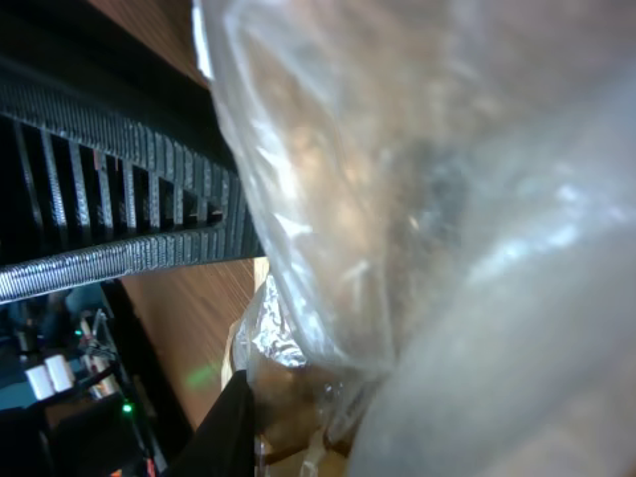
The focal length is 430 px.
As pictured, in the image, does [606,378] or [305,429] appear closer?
[606,378]

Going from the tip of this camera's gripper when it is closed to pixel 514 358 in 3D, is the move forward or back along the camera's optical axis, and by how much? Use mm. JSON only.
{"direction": "back", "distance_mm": 20}

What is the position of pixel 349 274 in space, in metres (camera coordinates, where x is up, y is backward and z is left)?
(-0.007, -0.087, -0.006)

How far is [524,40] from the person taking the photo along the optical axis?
0.075 m

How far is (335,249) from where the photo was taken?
0.287ft

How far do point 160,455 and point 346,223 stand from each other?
1.176 feet

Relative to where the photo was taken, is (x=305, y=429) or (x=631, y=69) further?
(x=305, y=429)

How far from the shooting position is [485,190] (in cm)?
7.9

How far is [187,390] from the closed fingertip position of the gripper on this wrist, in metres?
0.268

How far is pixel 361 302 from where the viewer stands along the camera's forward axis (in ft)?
0.286

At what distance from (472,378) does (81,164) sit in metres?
0.082

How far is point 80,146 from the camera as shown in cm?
8.1

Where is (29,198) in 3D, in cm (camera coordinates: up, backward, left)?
(0.8, -8.4, 5.6)

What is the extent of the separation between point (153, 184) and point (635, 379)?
0.092 metres

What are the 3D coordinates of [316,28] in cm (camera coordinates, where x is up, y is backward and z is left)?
(4.1, -8.4, 0.0)

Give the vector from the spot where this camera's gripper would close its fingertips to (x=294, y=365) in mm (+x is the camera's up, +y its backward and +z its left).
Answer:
(6, -1, 8)

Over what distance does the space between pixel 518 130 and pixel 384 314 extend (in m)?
0.043

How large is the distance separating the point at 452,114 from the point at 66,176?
0.074 metres

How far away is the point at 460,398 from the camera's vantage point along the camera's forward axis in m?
0.077

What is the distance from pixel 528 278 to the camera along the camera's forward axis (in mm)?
75

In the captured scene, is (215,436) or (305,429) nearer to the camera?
(215,436)

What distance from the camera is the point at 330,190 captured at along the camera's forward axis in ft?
0.285

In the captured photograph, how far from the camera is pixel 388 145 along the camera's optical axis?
0.085 m

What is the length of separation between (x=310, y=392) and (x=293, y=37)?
0.073 m

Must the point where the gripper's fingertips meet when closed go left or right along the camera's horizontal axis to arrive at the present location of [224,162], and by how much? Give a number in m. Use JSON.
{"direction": "left", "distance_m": 0.021}
